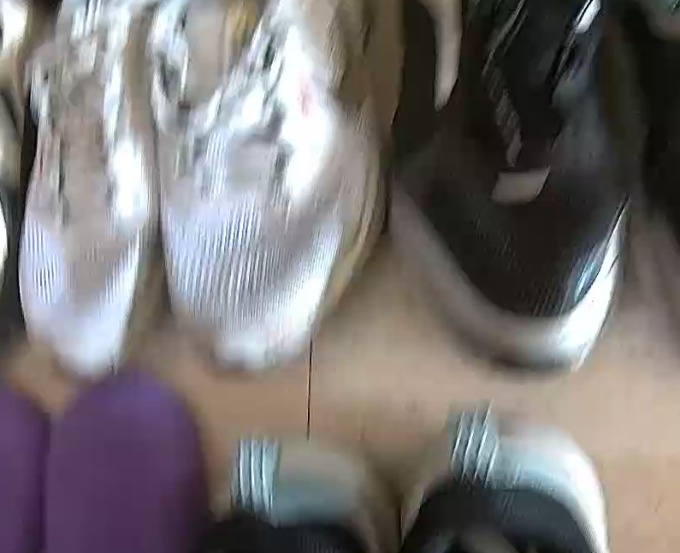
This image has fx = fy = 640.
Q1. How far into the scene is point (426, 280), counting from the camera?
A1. 23.2 cm.

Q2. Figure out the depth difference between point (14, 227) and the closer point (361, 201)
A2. 7.5 cm.

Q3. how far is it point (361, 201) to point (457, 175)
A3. 3.9 cm.

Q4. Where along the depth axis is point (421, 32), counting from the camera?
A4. 23.5 cm.

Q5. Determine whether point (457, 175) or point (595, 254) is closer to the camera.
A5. Point (595, 254).

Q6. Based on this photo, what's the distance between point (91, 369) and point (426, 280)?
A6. 14.8 cm.

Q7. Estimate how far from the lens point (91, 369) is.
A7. 26.3 cm.

